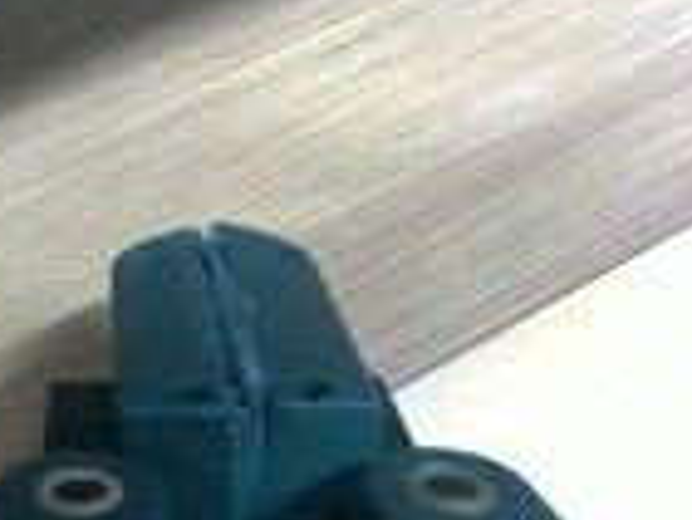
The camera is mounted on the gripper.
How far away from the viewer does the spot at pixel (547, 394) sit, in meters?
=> 0.123 m
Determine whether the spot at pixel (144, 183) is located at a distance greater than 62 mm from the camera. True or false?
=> true
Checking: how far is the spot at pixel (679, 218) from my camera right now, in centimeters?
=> 13.9 cm
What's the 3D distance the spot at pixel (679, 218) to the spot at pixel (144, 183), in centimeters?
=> 6.4 cm
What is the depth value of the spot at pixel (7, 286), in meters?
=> 0.121 m
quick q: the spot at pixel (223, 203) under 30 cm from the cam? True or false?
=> true
